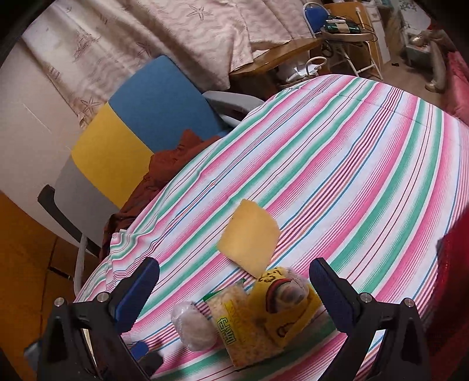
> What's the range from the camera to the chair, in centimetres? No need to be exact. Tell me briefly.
Estimated at 71 cm.
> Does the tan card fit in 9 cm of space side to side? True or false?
True
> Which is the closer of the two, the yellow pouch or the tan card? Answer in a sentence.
I'd say the yellow pouch.
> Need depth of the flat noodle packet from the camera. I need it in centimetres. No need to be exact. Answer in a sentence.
That's 16 cm.
